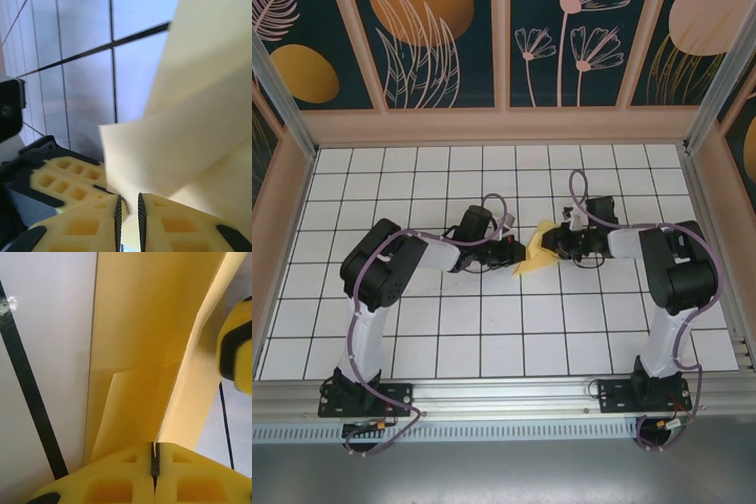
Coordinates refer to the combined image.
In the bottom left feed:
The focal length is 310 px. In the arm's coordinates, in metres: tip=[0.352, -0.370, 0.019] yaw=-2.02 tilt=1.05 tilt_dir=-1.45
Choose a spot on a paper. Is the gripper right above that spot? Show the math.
Paper: pixel (160, 274)
Going straight down, the gripper lands at: (127, 451)
Gap right in the picture ≈ 0.011 m
Gap up in the picture ≈ 0.058 m
Picture right, in the arm's axes = (cos(yaw), sin(yaw)) = (cos(-2.02), sin(-2.02)) = (-0.434, -0.901)
Picture up, in the arm's axes = (-sin(yaw), cos(yaw)) = (0.901, -0.434)
Move = gap right * picture right + gap up * picture up = 0.011 * (-0.434, -0.901) + 0.058 * (0.901, -0.434) = (0.047, -0.035) m
Goal = tip + move = (0.352, -0.370) + (0.047, -0.035) = (0.399, -0.405) m
Distance to move = sqrt(0.047^2 + (-0.035)^2) = 0.059 m
Lined up (within 0.02 m)? 0.059 >= 0.02, so no
